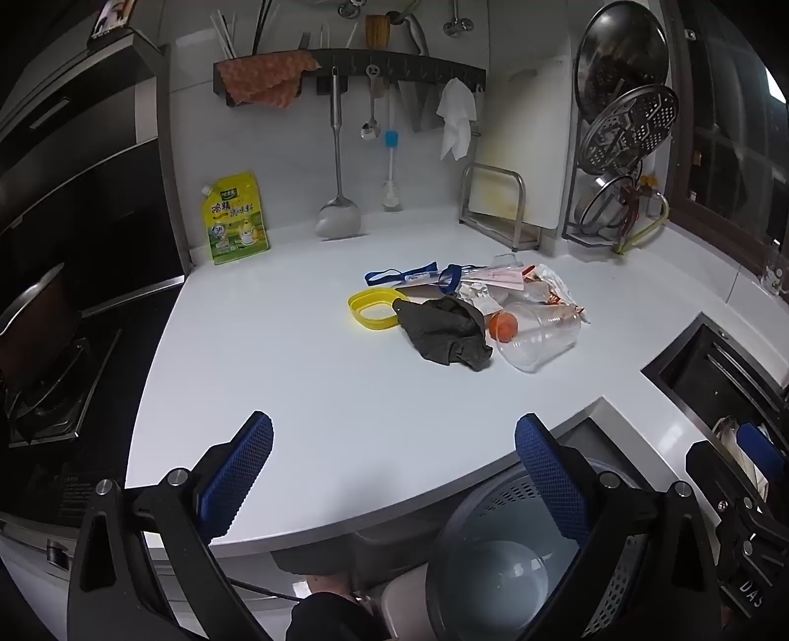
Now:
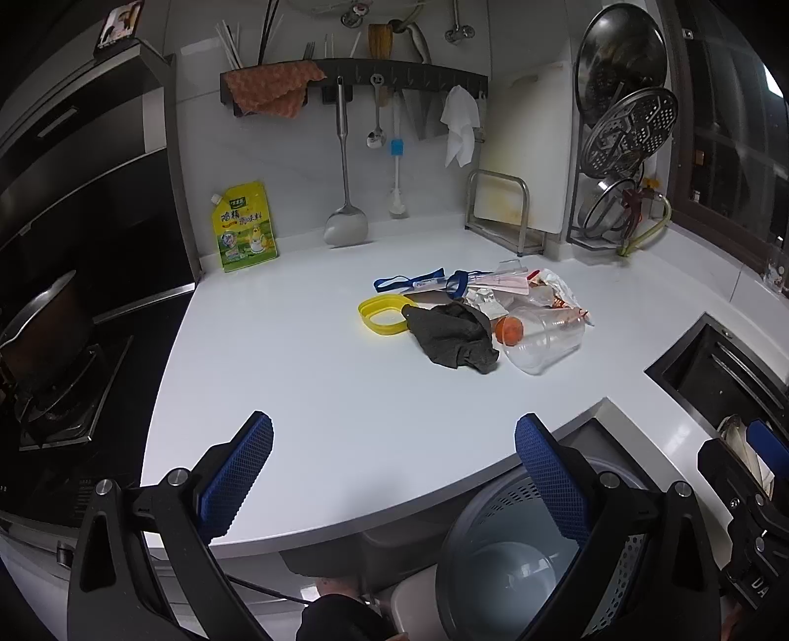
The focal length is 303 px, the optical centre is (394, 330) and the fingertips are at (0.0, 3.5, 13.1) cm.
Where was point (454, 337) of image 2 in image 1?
[446, 332]
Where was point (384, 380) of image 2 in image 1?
[374, 376]
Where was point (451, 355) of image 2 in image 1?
[443, 351]
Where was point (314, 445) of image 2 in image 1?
[305, 443]
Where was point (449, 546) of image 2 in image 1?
[441, 545]
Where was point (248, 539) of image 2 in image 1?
[242, 539]
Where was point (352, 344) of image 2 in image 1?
[342, 340]
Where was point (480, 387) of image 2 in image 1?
[473, 384]
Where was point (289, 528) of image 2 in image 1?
[283, 529]
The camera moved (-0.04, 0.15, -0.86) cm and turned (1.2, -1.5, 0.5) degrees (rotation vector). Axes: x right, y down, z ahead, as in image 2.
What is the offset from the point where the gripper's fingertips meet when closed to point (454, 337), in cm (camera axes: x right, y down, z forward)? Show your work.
Same point in image 1: (446, 332)
Lens distortion: small
Corrected for the turn = (446, 332) rotated by (-1.2, 1.5, -0.5) degrees = (454, 338)
Parallax in y = 338 - 337 = 1 px, too small to triangulate
Depth by eye ≈ 32.7 cm
Right of the camera = (x - centre x) * depth / focal length = (454 - 394) * 32.7 / 303 = 6.5 cm
Down from the camera = (y - centre y) * depth / focal length = (337 - 330) * 32.7 / 303 = 0.8 cm
From the fingertips = (right, down, depth) - fingertips = (6.5, 0.8, 32.7) - (0.0, 3.5, 13.1) = (6.5, -2.7, 19.6) cm
Is that point where the fingertips would close? no
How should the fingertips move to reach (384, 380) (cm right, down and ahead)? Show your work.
Same point in image 1: (374, 376)
Lens distortion: small
Corrected for the turn = (374, 376) rotated by (-1.2, 1.5, -0.5) degrees = (382, 383)
Parallax in y = 383 - 380 = 3 px, too small to triangulate
Depth by eye ≈ 31.0 cm
Right of the camera = (x - centre x) * depth / focal length = (384 - 394) * 31.0 / 303 = -1.0 cm
Down from the camera = (y - centre y) * depth / focal length = (380 - 330) * 31.0 / 303 = 5.1 cm
From the fingertips = (right, down, depth) - fingertips = (-1.0, 5.1, 31.0) - (0.0, 3.5, 13.1) = (-1.0, 1.6, 17.9) cm
Is that point where the fingertips would close? no
